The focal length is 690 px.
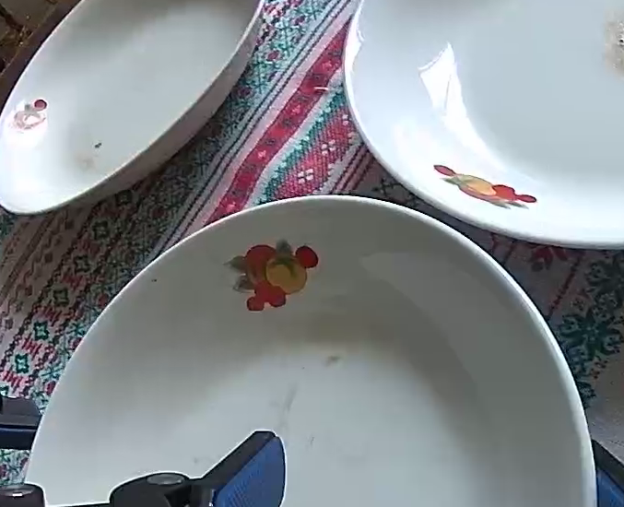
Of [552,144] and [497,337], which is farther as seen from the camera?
[552,144]

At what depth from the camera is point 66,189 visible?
1.094 feet

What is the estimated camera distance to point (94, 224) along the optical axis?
32.0 centimetres

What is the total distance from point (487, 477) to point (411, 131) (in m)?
0.118

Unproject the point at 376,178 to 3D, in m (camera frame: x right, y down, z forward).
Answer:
(0.023, -0.027, 0.244)

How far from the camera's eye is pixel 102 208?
32.2 centimetres

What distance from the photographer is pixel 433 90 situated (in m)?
0.233

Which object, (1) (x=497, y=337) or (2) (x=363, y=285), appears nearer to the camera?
(1) (x=497, y=337)

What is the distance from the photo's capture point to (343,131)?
0.263 meters

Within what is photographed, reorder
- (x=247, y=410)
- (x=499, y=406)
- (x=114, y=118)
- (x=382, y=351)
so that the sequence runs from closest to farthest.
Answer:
(x=499, y=406) < (x=382, y=351) < (x=247, y=410) < (x=114, y=118)

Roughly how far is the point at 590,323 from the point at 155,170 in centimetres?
20.9

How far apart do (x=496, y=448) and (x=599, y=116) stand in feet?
0.407

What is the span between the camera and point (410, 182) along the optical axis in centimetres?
17.4

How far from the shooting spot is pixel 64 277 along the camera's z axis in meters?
0.313

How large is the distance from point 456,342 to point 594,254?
0.211ft

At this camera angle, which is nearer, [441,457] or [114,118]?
[441,457]

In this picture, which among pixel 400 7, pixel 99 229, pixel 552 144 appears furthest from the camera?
pixel 99 229

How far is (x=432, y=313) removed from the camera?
15.6 centimetres

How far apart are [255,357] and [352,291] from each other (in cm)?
3.8

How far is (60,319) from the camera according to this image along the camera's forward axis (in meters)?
0.301

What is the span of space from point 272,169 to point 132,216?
3.02 inches

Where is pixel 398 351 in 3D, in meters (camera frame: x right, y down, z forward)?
(0.020, 0.023, 0.162)

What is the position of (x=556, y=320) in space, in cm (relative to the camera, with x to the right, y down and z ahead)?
(6.8, 1.9, 18.5)
